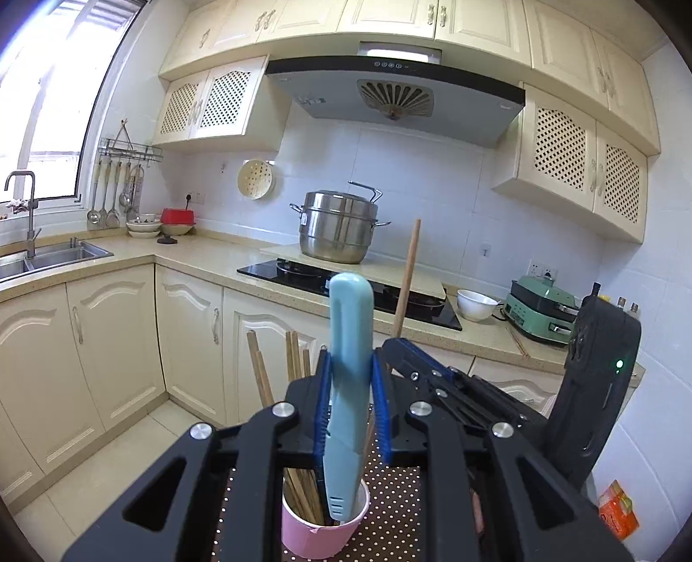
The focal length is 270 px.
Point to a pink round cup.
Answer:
(322, 533)

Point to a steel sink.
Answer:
(48, 255)

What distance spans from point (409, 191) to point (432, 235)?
0.758 feet

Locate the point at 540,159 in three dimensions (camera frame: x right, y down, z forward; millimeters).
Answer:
(714, -458, 729)

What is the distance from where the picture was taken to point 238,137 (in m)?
1.061

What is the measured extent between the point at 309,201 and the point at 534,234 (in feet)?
3.440

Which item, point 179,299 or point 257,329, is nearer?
point 257,329

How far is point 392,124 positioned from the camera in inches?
44.52

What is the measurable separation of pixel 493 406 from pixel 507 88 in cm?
89.0

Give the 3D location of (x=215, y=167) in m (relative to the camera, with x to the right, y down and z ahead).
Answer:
(-0.792, -0.696, 1.407)

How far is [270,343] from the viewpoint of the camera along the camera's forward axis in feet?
2.746

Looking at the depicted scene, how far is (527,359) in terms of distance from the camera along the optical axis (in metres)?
0.629

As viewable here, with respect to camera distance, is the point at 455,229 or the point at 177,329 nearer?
the point at 177,329

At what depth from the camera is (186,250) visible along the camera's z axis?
105.9cm

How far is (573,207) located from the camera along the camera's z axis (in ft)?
2.542

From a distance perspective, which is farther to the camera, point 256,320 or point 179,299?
point 179,299

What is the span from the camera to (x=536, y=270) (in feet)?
3.562

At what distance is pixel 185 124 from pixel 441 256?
4.894 feet

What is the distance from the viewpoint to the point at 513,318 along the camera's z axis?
87.5cm
